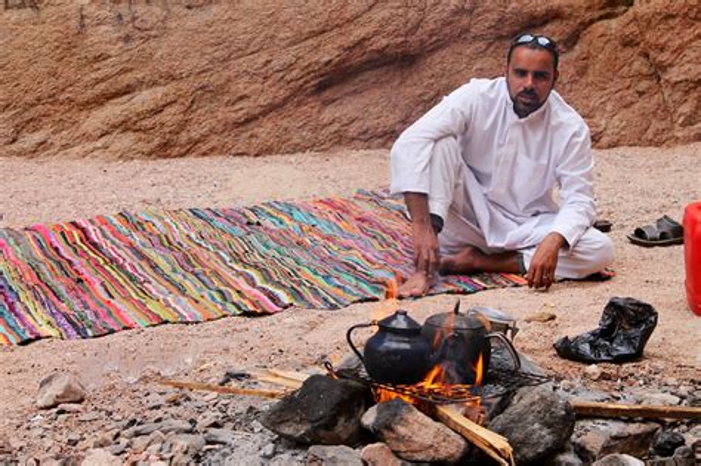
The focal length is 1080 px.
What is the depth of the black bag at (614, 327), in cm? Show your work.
Opposite edges: (576, 361), (650, 303)
Real size ≈ 33.4 cm
Size in pixels = √((650 - 576)² + (361 - 303)²) = 94 px
Depth = focal length · real size / size in pixels = 1080 · 33.4 / 94 = 383.7 cm
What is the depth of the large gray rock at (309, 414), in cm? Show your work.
Opposite edges: (266, 411), (365, 411)
Real size ≈ 27.5 cm
Size in pixels = 365 - 266 = 99 px
Depth = focal length · real size / size in pixels = 1080 · 27.5 / 99 = 300.0 cm
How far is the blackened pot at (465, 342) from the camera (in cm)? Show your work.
Opposite edges: (430, 362), (511, 340)
Real size ≈ 24.6 cm
Size in pixels = √((511 - 430)² + (362 - 340)²) = 84 px
Depth = focal length · real size / size in pixels = 1080 · 24.6 / 84 = 316.3 cm
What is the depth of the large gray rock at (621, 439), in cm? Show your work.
Opposite edges: (572, 441), (653, 440)
Real size ≈ 23.0 cm
Size in pixels = √((653 - 572)² + (441 - 440)²) = 81 px
Depth = focal length · real size / size in pixels = 1080 · 23.0 / 81 = 306.7 cm
